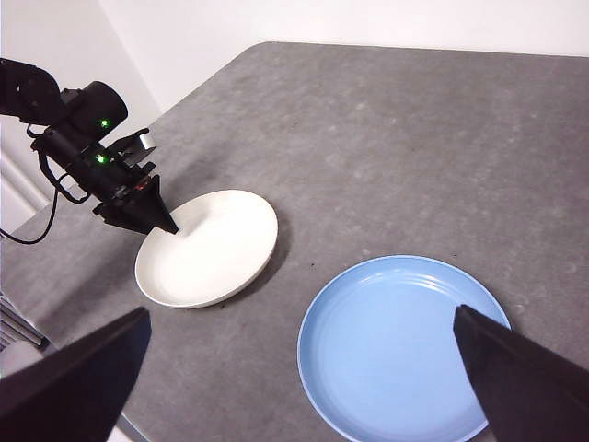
Tell me the gap between the fingertips and the blue plate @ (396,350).

~314 millimetres.

